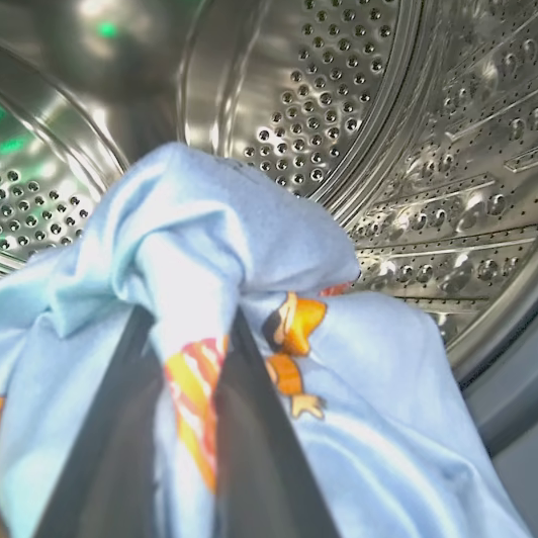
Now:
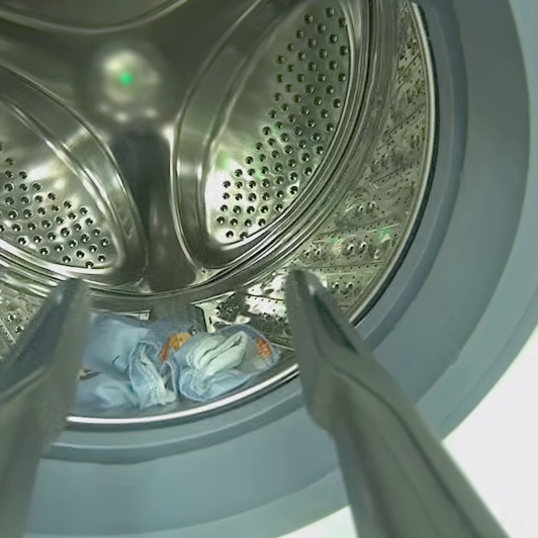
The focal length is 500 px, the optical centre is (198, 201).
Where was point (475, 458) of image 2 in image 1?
out of view
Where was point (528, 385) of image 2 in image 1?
out of view
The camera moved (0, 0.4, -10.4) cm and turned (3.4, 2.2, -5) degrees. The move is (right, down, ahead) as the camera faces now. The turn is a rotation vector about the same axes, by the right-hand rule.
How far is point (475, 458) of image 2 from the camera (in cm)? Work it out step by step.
Same point in image 1: out of view, so can't triangulate
Depth by eye ≈ 22.7 cm
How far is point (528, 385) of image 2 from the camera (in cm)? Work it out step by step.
Same point in image 1: out of view, so can't triangulate
Depth by eye ≈ 20.9 cm
